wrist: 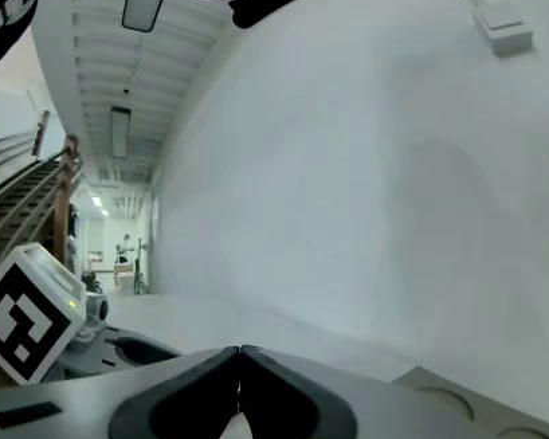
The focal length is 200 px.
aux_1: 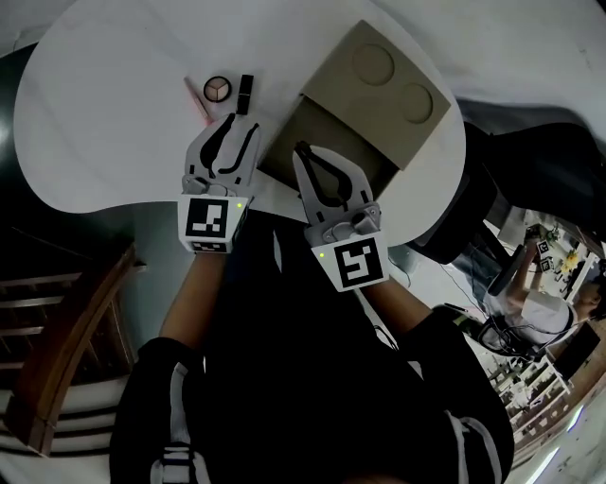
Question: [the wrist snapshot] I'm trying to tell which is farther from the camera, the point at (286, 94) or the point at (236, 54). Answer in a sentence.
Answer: Between the point at (286, 94) and the point at (236, 54), the more distant from the lens is the point at (236, 54).

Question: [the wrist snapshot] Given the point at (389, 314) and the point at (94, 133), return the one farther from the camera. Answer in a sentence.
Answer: Of the point at (389, 314) and the point at (94, 133), the one sitting further away is the point at (94, 133).

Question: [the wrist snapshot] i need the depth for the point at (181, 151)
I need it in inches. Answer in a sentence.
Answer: The camera is separated from the point at (181, 151) by 71.2 inches.

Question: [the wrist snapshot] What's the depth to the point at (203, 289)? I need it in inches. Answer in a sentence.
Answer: The distance between the lens and the point at (203, 289) is 40.9 inches.

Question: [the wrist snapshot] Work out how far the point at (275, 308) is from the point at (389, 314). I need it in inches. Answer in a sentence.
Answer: Between the point at (275, 308) and the point at (389, 314), the distance is 13.4 inches.

